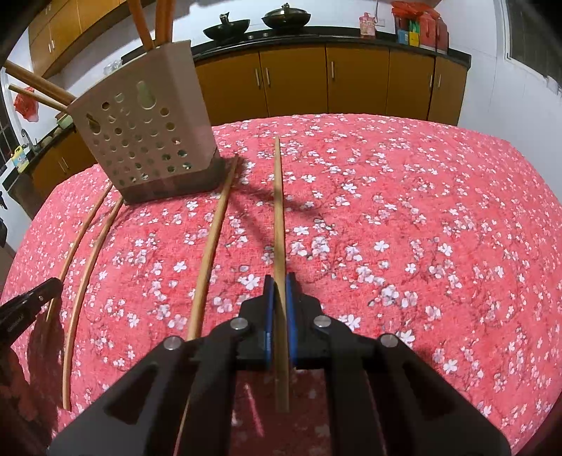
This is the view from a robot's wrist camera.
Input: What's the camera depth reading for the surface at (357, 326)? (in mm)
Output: 108 mm
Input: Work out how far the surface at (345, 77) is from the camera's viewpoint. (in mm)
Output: 1022 mm
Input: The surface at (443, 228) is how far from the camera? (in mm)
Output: 141 mm
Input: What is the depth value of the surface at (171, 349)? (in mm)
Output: 61 mm
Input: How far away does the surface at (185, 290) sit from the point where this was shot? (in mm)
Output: 134 mm
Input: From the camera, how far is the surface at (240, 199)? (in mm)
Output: 187 mm
